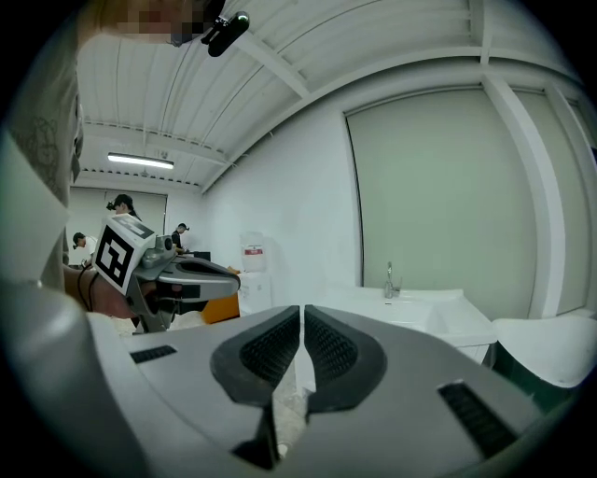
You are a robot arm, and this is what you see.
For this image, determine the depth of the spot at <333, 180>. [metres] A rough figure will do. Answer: 1.16m
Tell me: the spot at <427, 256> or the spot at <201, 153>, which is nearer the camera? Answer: the spot at <427, 256>
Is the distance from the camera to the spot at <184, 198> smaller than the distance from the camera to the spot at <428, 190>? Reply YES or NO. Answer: NO
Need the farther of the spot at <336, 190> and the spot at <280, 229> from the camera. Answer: the spot at <280, 229>
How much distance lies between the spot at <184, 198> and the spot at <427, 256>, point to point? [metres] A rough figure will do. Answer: 4.89m
